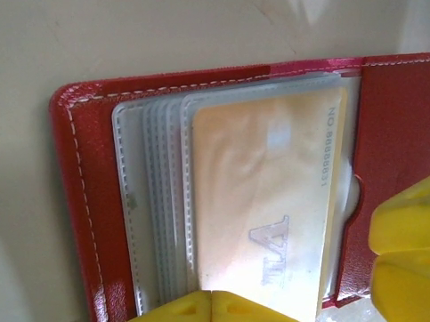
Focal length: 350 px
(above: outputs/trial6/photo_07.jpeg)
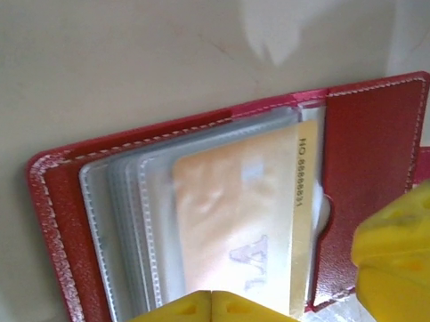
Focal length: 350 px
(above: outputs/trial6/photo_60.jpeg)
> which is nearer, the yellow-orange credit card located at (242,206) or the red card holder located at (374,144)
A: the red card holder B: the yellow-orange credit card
B
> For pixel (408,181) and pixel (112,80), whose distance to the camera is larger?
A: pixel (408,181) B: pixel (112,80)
A
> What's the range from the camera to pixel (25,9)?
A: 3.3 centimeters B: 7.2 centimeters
B
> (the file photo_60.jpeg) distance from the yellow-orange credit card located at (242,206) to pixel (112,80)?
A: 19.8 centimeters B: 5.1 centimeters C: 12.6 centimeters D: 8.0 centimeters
B
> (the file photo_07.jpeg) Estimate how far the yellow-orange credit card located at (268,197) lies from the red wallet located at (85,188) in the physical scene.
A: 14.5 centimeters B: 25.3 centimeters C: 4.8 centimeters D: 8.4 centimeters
C
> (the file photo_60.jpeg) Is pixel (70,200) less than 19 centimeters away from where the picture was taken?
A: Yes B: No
A
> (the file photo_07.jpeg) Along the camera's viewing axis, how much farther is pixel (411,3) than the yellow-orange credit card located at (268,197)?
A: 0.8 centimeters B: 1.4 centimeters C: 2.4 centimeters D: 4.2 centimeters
D
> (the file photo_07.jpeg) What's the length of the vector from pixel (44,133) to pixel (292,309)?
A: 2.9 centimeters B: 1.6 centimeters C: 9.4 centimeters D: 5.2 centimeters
C
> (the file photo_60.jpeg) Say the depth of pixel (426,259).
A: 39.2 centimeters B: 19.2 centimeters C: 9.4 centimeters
C
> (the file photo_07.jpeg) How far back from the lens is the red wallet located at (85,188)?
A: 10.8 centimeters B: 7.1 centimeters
B
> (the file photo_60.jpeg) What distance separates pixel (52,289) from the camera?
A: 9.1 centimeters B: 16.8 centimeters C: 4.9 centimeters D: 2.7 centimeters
A
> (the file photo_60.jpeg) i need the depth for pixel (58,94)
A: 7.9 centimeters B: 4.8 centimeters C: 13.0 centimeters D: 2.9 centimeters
A
